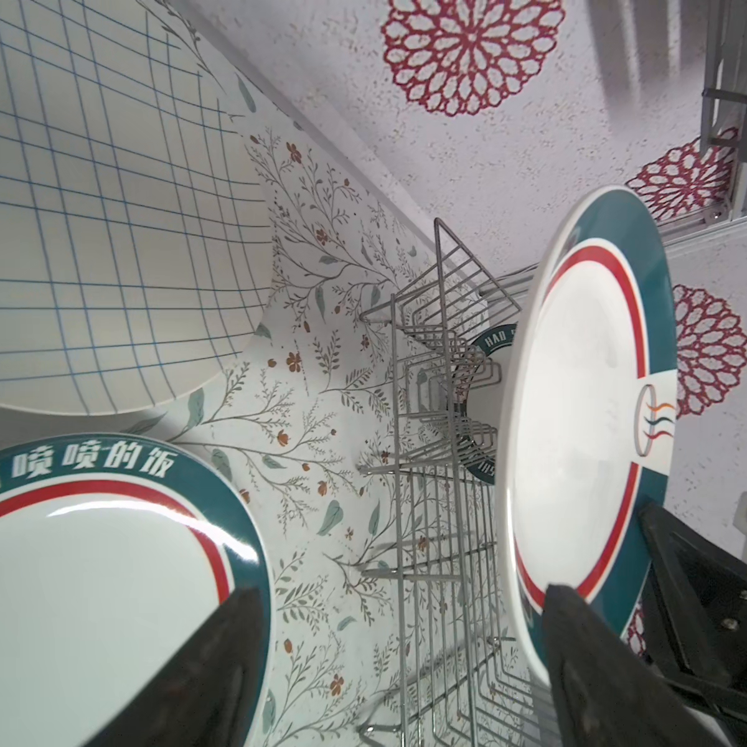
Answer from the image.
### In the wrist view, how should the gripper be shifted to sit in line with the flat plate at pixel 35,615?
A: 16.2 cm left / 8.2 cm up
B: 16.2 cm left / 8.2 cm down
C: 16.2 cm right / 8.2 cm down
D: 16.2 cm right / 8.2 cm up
B: 16.2 cm left / 8.2 cm down

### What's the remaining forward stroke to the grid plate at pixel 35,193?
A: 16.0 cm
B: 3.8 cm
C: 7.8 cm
A: 16.0 cm

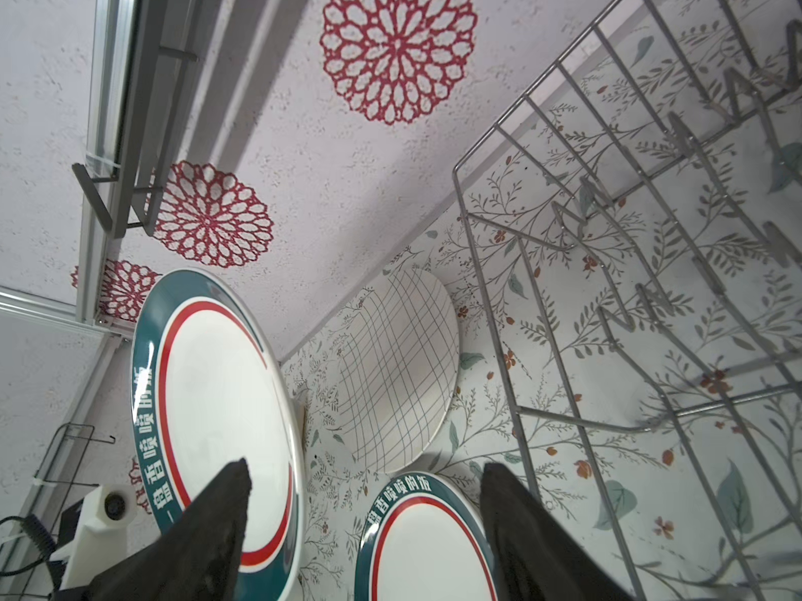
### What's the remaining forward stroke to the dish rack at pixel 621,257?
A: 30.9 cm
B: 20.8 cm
B: 20.8 cm

